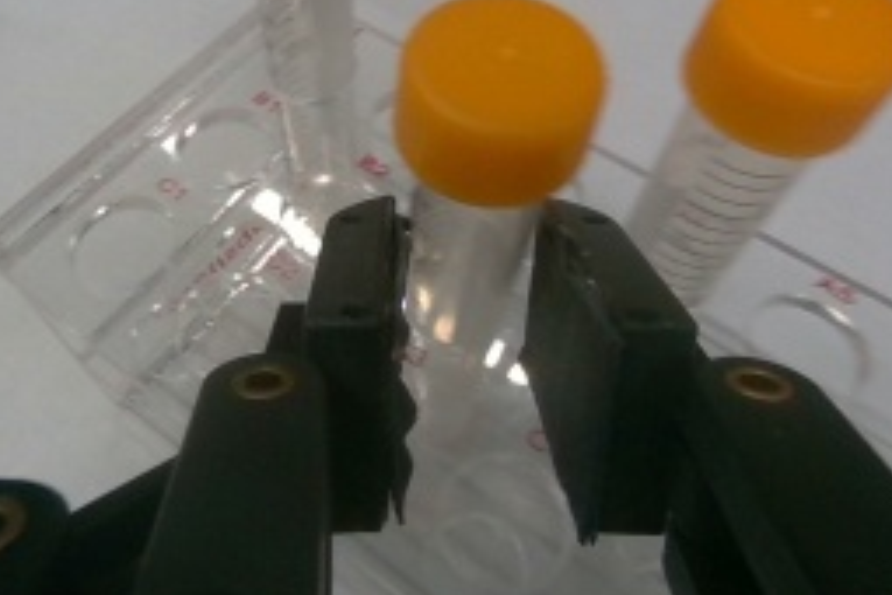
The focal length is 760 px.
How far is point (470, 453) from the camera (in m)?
0.169
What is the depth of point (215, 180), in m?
0.130
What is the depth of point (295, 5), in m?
0.123
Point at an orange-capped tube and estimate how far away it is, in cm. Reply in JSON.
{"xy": [802, 54], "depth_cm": 7.7}
